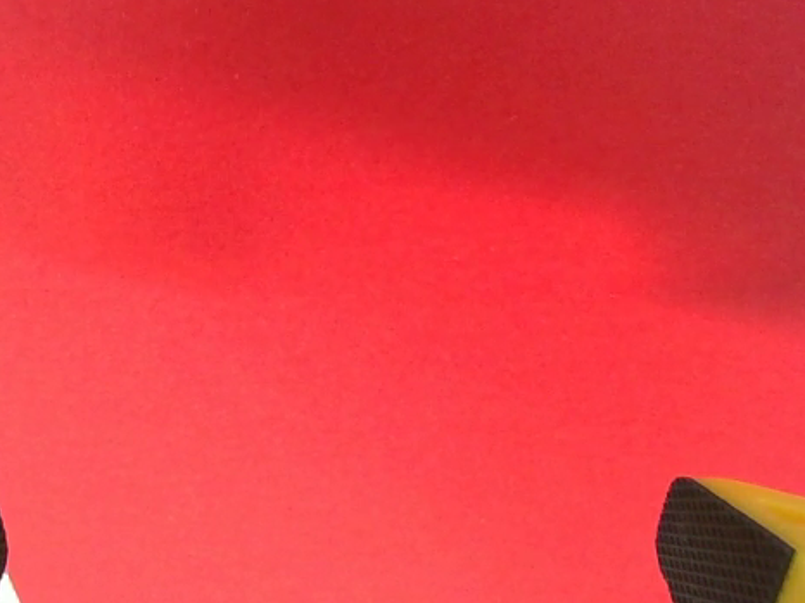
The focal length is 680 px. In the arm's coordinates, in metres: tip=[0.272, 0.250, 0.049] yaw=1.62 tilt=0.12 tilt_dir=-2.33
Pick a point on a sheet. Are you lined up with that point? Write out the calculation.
Sheet: pixel (361, 275)
Going straight down, the gripper lands at: (343, 374)
Error right in the image ≈ 0.003 m
Error up in the image ≈ 0.020 m
Image right, in the arm's axes = (cos(yaw), sin(yaw)) = (cos(1.62), sin(1.62)) = (-0.049, 0.999)
Image up, in the arm's axes = (-sin(yaw), cos(yaw)) = (-0.999, -0.049)
Move = error right × image right + error up × image up = 0.003 × (-0.049, 0.999) + 0.020 × (-0.999, -0.049) = (-0.020, 0.002) m
New position = tip + move = (0.272, 0.250) + (-0.020, 0.002) = (0.252, 0.252) m
Length of the move = √((-0.020)² + 0.002²) = 0.02010 m
Lined up (within 0.02 m)? 0.02010 ≥ 0.02, so no
